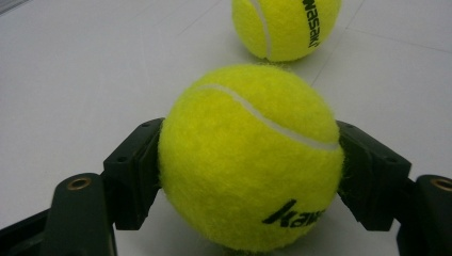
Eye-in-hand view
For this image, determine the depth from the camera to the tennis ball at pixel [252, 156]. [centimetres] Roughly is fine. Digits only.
5
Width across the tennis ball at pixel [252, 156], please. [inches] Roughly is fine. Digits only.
2
